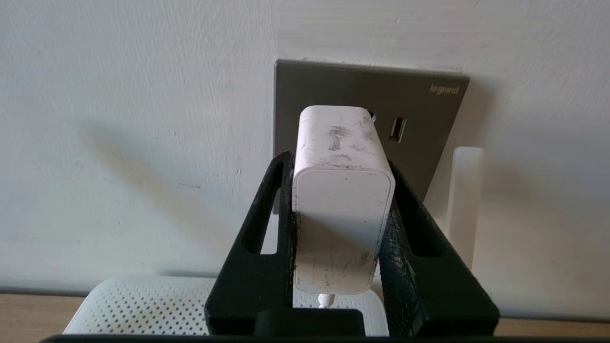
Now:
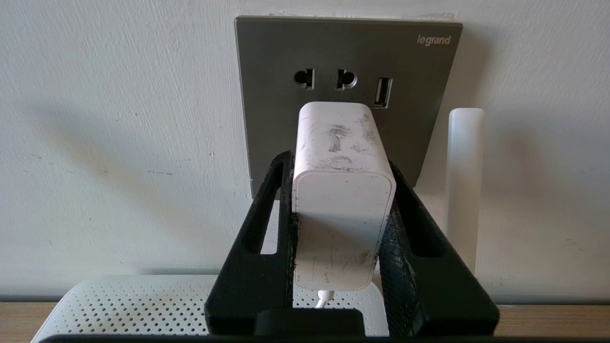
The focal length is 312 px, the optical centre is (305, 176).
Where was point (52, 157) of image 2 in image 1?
[93, 167]
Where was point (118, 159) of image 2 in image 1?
[153, 172]
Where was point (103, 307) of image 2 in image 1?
[127, 305]
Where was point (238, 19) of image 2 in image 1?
[277, 61]
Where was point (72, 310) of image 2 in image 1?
[99, 306]
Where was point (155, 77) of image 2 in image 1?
[196, 104]
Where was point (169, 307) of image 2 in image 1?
[189, 307]
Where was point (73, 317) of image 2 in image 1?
[100, 313]
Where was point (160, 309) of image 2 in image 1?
[180, 309]
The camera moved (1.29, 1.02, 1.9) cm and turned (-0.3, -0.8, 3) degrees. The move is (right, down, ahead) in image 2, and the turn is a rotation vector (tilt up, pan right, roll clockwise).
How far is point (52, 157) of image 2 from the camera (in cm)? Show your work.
In image 1: (93, 167)
Lens distortion: small
Corrected for the turn = (93, 167) rotated by (0.3, 0.8, -3) degrees = (99, 176)
Disparity in x = 99 - 52 = 47 px
Pixels from centre = 99 - 305 = -206 px
Depth = (focal length * move right - pixels from centre * move ahead) / disparity = (312 * 1.29 - (-206) * 1.9) / 47 = (402.48 - (-391.4)) / 47 = 793.88 / 47 = 16.9 cm
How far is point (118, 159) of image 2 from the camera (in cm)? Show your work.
In image 1: (153, 172)
Lens distortion: small
Corrected for the turn = (153, 172) rotated by (0.3, 0.8, -3) degrees = (158, 178)
Disparity in x = 158 - 118 = 40 px
Pixels from centre = 158 - 305 = -147 px
Depth = (focal length * move right - pixels from centre * move ahead) / disparity = (312 * 1.29 - (-147) * 1.9) / 40 = (402.48 - (-279.3)) / 40 = 681.78 / 40 = 17.0 cm
